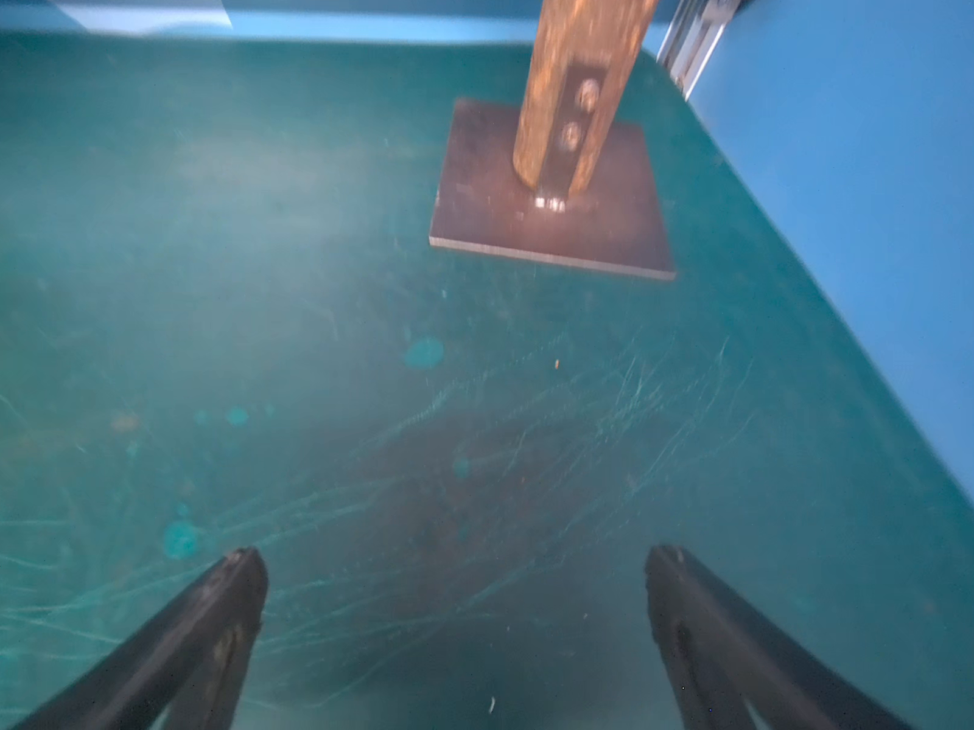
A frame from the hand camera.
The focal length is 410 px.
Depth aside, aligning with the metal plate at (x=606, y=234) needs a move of 9.9 cm right and 3.2 cm up.
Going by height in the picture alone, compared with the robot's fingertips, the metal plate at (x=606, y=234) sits higher.
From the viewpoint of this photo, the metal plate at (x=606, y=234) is 25.6 cm away.
